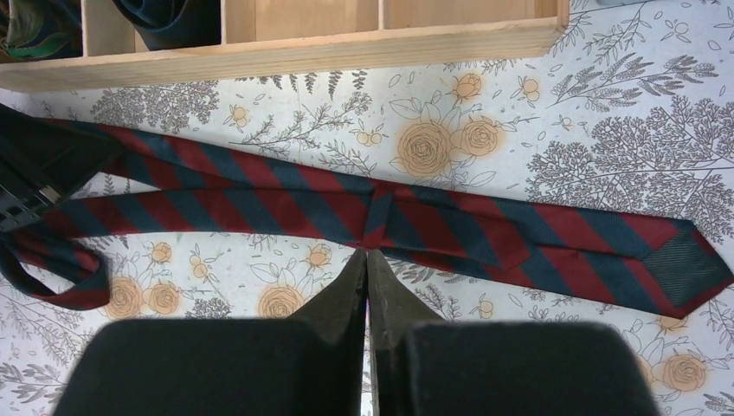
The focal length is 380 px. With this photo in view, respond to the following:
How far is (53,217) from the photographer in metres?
0.33

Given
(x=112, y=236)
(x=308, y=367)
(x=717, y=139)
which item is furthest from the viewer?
(x=112, y=236)

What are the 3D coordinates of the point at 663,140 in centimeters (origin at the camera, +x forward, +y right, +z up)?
(26.1, 20.7, 5.0)

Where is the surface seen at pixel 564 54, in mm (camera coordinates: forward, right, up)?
(270, 141, 115)

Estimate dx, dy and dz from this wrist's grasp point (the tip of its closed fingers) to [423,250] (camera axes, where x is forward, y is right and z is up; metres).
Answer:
(0.127, 0.040, -0.010)

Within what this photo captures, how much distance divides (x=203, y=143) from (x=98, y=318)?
0.19 metres

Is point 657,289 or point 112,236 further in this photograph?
point 112,236

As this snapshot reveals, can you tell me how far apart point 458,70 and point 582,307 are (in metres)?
0.20

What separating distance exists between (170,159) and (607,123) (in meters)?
0.34

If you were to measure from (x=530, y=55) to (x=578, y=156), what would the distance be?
81 mm

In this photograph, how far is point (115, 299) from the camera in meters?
0.33

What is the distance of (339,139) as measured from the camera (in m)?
0.29

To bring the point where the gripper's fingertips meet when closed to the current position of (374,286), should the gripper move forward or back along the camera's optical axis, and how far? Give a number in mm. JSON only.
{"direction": "back", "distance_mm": 47}

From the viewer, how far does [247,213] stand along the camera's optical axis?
0.969ft

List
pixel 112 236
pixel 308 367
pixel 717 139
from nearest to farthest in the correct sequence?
pixel 308 367, pixel 717 139, pixel 112 236

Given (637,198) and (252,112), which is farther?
(252,112)

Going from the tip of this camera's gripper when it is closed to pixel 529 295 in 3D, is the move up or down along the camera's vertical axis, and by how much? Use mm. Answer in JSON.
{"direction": "down", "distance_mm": 44}

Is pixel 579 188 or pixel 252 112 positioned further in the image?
pixel 252 112

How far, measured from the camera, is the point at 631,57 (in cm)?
26.3

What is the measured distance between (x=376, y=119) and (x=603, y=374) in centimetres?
27.4

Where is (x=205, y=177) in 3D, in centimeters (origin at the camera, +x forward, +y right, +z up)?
(30.8, -13.6, 2.9)

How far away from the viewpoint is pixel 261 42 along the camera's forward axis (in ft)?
0.82

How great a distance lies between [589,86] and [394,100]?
0.14m

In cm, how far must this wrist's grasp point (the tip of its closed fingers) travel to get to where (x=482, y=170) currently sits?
16.3

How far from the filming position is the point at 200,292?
31.5 centimetres

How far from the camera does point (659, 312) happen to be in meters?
0.26

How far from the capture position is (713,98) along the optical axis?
25.7cm
